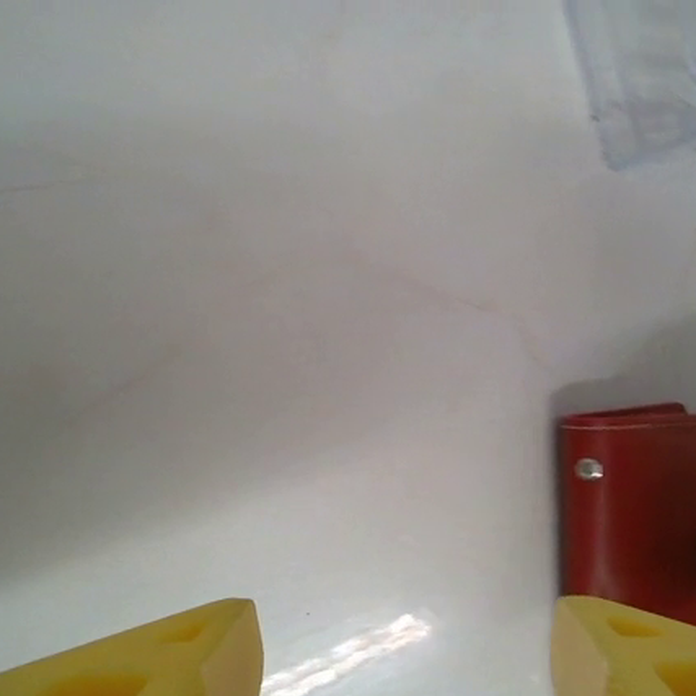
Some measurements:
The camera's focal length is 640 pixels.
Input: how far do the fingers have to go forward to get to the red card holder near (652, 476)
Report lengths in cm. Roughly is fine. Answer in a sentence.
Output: Projected onto the approach axis, the distance from the fingertips to the red card holder comes to 10 centimeters.
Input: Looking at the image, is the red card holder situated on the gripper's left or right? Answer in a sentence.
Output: The lateral correction needed for the red card holder is to the right.
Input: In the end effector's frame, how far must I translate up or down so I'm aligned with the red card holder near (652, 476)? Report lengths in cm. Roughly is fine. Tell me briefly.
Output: Go 4 centimeters down.
